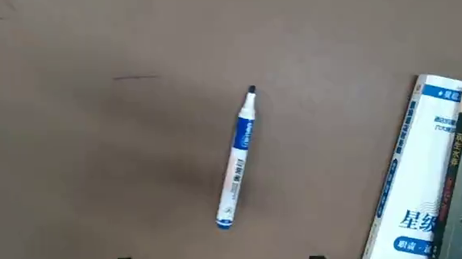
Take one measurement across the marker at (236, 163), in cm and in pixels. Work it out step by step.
Real span ~ 13.6 cm
Edge pixels: (223, 228), (252, 85)
Apparent span = sqrt((252 - 223)**2 + (228 - 85)**2) = 146 px
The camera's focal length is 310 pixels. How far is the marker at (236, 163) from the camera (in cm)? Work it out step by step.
Distance = focal length * real span / apparent span = 310 * 13.6 / 146 = 28.9 cm
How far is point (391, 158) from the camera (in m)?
0.293
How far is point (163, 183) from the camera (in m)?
0.301
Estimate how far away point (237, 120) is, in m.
0.289
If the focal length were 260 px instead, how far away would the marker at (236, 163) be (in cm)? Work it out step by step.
Distance = focal length * real span / apparent span = 260 * 13.6 / 146 = 24.2 cm
